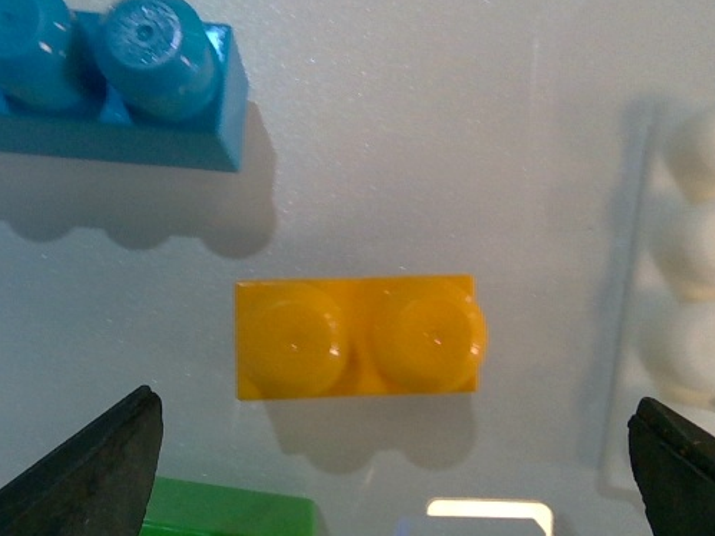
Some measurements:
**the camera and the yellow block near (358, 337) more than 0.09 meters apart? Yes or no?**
yes

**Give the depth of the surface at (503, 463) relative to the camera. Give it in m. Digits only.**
0.189

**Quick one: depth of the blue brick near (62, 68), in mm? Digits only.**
136

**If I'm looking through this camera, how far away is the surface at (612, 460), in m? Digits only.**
0.184

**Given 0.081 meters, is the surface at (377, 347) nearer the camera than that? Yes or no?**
no

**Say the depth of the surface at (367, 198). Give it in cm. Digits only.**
19.5

